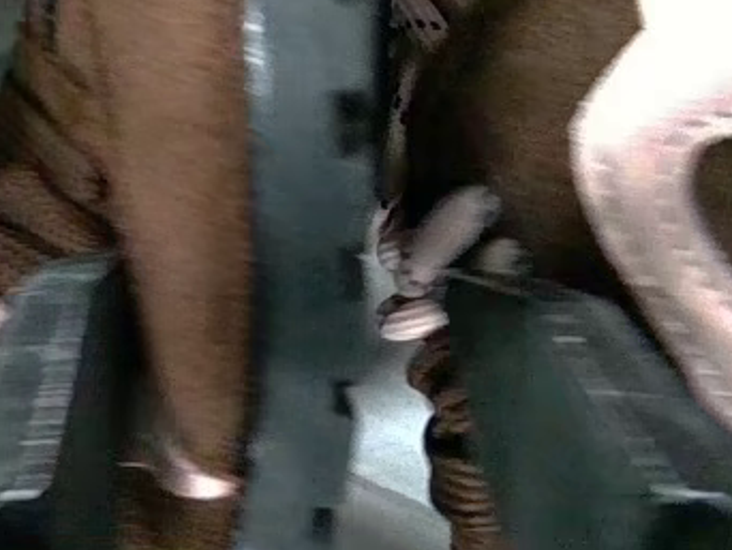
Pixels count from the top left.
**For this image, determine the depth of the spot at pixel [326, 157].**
Approx. 8.4 centimeters

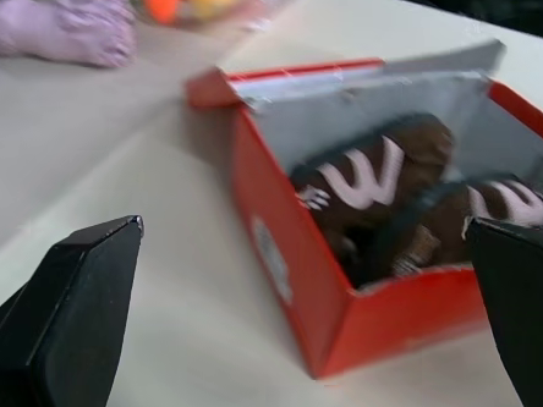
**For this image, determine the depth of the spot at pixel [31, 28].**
Approx. 39.1 centimeters

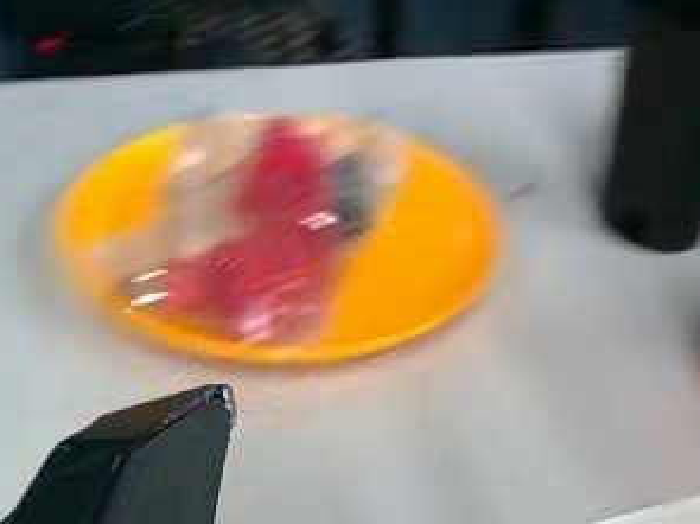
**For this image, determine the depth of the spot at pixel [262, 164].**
Approx. 39.5 centimeters

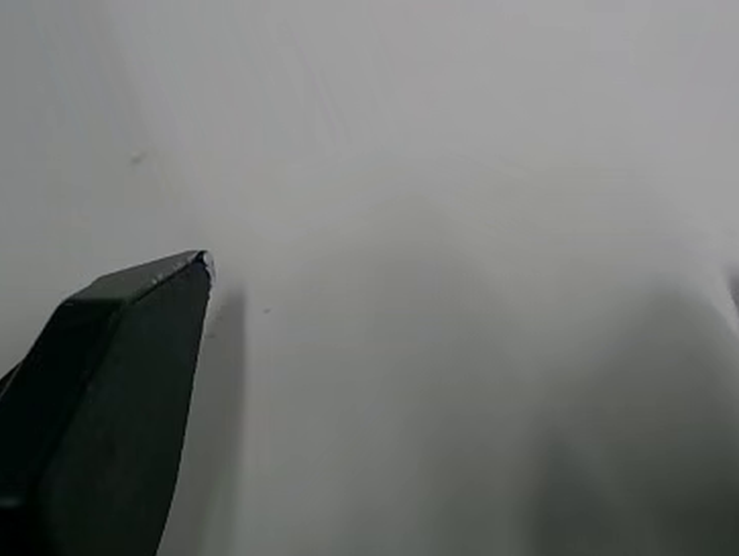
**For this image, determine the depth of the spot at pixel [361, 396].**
Approx. 10.3 centimeters

